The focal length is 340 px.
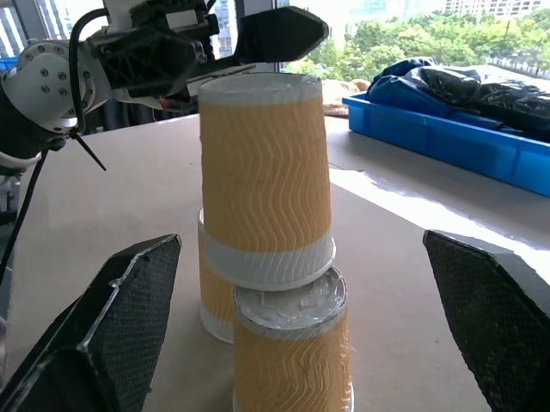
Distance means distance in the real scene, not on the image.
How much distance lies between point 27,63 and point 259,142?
23.0 centimetres

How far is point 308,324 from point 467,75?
0.487 m

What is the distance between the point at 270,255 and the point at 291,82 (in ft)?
0.225

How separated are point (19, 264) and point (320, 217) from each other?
319mm

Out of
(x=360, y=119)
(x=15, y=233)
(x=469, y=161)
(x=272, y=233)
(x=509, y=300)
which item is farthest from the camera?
(x=360, y=119)

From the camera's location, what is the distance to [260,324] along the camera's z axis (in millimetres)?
141

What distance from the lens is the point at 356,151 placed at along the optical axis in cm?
52.5

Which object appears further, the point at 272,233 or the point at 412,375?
the point at 412,375

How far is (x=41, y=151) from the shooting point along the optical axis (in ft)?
0.983

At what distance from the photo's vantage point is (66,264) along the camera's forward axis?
316 millimetres

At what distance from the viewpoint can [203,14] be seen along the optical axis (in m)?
0.215

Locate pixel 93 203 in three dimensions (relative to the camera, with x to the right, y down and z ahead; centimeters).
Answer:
(-22.1, -0.4, 42.2)

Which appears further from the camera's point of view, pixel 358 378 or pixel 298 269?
pixel 358 378

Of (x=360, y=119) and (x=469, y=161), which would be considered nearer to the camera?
(x=469, y=161)

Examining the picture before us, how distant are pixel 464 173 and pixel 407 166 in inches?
2.73

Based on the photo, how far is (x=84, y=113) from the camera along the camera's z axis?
271mm

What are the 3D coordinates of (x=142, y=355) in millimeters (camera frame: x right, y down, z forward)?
(-27, 32, 72)

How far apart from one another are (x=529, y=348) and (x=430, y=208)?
327 millimetres

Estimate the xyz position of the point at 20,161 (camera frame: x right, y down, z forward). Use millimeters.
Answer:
(-212, -38, 285)

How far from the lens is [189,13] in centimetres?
20.8

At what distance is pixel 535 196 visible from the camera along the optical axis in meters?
0.376

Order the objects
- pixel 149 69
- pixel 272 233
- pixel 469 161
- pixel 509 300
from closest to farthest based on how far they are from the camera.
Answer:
pixel 509 300
pixel 272 233
pixel 149 69
pixel 469 161

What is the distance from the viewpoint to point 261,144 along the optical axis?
12.6 centimetres
